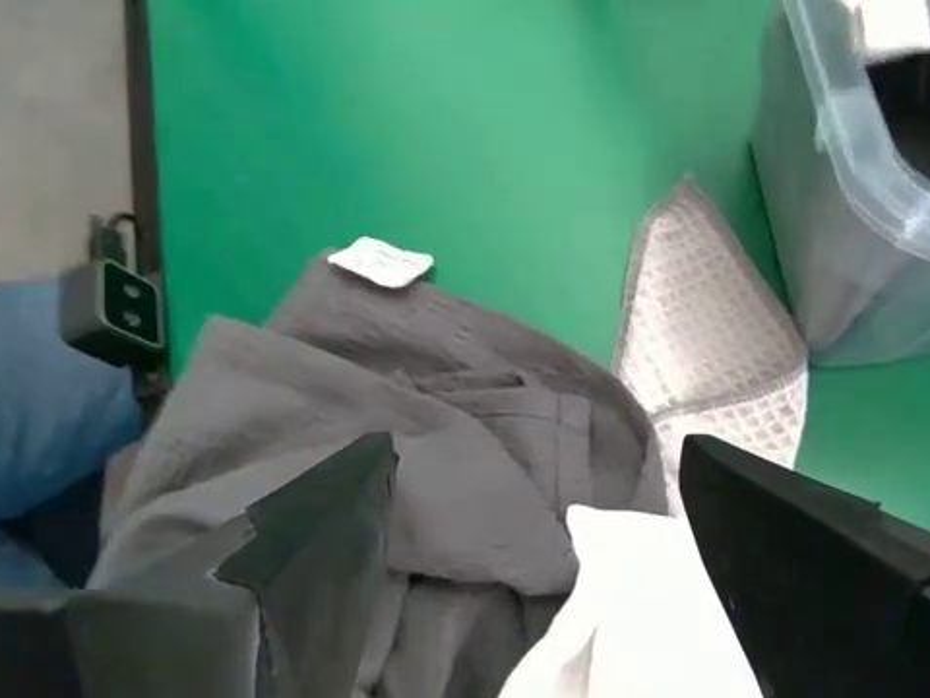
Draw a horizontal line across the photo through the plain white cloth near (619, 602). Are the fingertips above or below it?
In the photo, the fingertips are above the plain white cloth near (619, 602).
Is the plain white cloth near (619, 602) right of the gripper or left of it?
Right, judging by the image.
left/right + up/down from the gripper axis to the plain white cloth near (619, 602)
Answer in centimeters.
It's 3.8 centimeters right and 10.8 centimeters down.
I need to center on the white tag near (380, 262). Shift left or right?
That's left.
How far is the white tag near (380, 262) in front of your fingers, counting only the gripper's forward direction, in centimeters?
The white tag near (380, 262) is 24.4 centimeters ahead.
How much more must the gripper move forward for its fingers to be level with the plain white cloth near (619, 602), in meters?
I'd say 0.084 meters.
